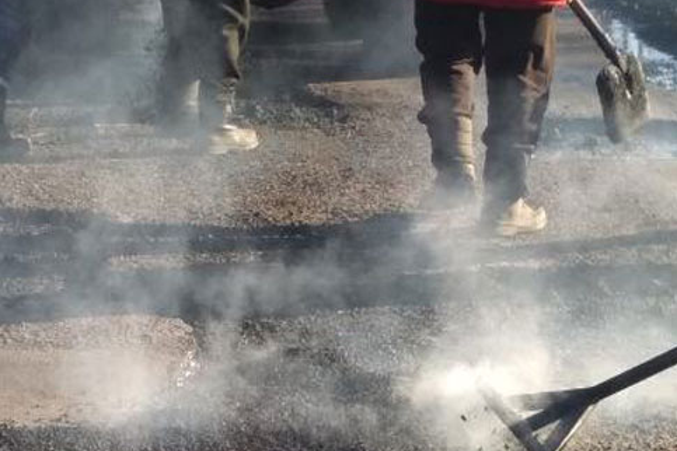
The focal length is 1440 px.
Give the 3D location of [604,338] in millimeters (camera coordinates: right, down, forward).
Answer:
(804, 338, 4400)

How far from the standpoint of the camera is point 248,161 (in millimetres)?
6162

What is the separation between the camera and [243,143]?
6327mm

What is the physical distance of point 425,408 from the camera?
389cm

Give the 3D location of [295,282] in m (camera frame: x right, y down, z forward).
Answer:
(-0.14, 0.18, 4.79)

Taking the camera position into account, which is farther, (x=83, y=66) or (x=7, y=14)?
(x=83, y=66)

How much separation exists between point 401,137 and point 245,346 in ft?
8.11

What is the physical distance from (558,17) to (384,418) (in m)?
6.31

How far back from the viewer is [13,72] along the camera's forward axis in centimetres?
730

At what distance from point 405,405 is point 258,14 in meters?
5.58

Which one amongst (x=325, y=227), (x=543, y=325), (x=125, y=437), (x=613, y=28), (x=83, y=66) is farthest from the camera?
(x=613, y=28)

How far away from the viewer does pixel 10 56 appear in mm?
6192

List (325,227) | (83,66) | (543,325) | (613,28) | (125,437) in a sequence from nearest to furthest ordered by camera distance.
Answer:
(125,437), (543,325), (325,227), (83,66), (613,28)

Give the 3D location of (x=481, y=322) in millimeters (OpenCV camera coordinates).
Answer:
(441, 298, 4490)

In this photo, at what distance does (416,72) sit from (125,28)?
1739mm

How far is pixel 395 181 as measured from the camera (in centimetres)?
590

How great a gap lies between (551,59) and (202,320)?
1723 millimetres

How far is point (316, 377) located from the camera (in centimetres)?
407

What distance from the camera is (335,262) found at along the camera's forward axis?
498 cm

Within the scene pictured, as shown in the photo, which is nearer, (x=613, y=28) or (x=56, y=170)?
(x=56, y=170)

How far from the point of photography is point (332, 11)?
26.4ft

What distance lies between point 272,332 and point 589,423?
3.39 feet

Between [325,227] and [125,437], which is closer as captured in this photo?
[125,437]
